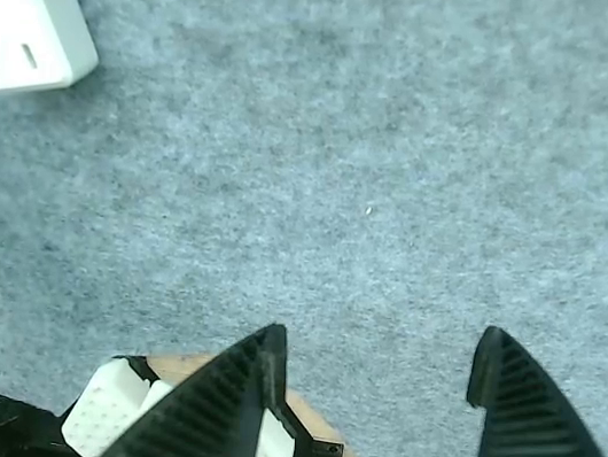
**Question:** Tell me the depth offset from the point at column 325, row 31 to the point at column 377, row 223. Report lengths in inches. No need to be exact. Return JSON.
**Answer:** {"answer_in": 1}

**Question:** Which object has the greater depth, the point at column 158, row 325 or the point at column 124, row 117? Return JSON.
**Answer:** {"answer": "point at column 158, row 325"}

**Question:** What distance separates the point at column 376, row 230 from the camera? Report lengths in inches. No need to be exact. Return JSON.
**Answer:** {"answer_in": 7}

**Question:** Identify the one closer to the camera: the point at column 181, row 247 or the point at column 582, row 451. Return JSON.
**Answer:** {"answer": "point at column 582, row 451"}

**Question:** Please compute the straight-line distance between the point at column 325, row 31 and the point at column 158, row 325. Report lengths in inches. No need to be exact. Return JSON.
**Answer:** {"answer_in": 5}

